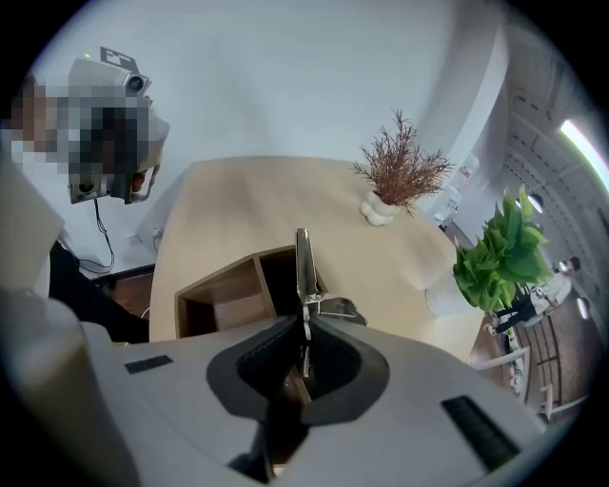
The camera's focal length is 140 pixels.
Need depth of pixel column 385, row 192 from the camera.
32.8 cm.
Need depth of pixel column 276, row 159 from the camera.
60.1 cm.
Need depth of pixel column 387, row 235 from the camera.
39.0 cm.
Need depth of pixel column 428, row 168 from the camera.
23.3 cm.
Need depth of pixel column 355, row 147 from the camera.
73.2 cm.
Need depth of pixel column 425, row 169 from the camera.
24.0 cm.
